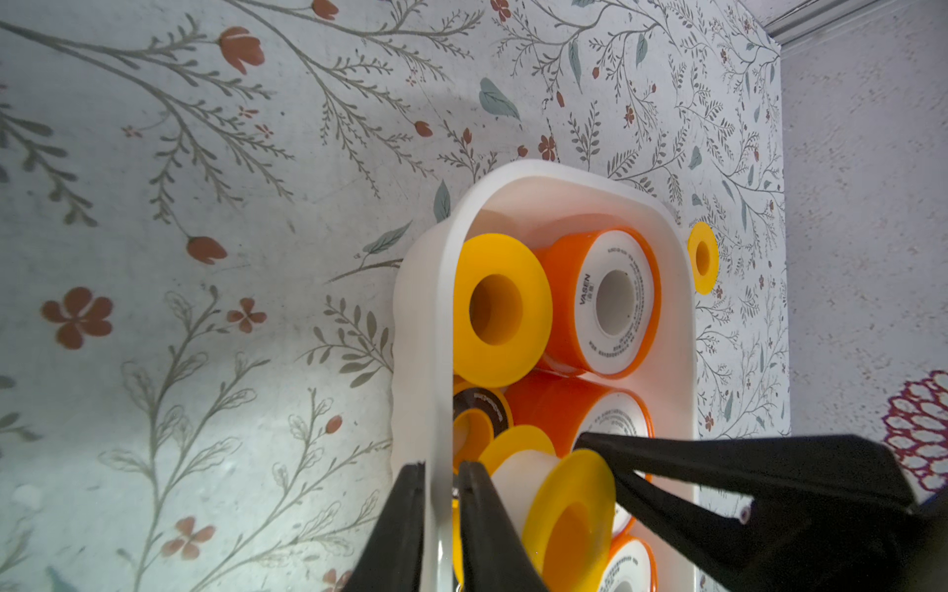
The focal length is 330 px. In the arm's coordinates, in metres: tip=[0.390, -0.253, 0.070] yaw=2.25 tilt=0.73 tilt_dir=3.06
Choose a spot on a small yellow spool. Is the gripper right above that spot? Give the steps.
Small yellow spool: pixel (570, 513)
Going straight down, the gripper lands at: (372, 413)
Gap right in the picture ~ 0.042 m
Gap up in the picture ~ -0.017 m
Picture right, in the arm's axes = (cos(yaw), sin(yaw)) = (cos(2.25), sin(2.25)) = (-0.628, 0.778)
Picture up, in the arm's axes = (-sin(yaw), cos(yaw)) = (-0.778, -0.628)
Move = gap right * picture right + gap up * picture up = 0.042 * (-0.628, 0.778) + (-0.017) * (-0.778, -0.628) = (-0.013, 0.043) m
New position = tip + move = (0.390, -0.253) + (-0.013, 0.043) = (0.377, -0.210) m
Distance to move = sqrt((-0.013)**2 + 0.043**2) = 0.045 m
Lined up (within 0.02 m)? 0.045 >= 0.02, so no
